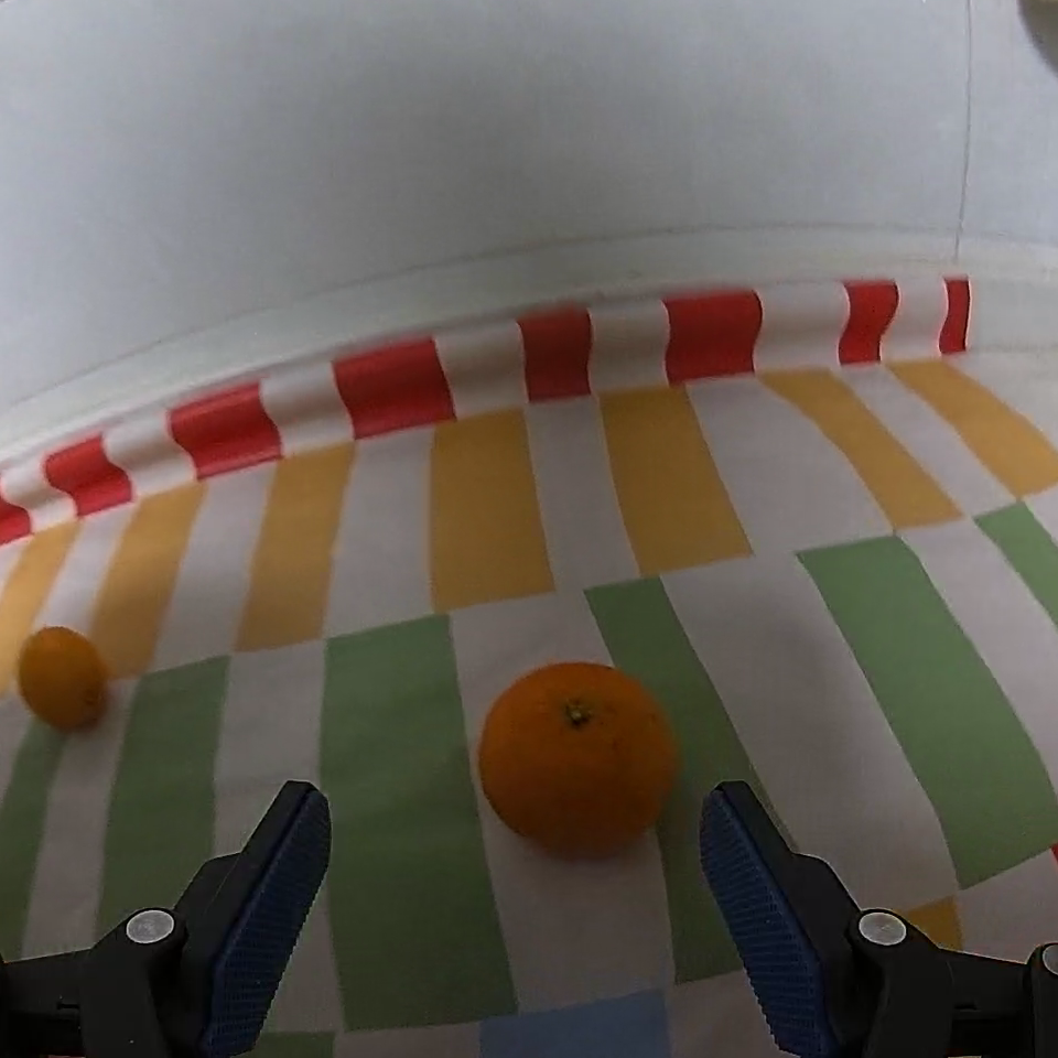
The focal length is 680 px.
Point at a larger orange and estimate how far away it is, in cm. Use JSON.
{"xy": [578, 759], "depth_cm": 12.6}
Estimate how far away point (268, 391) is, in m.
0.248
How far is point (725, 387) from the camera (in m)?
0.265
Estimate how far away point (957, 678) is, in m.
0.157
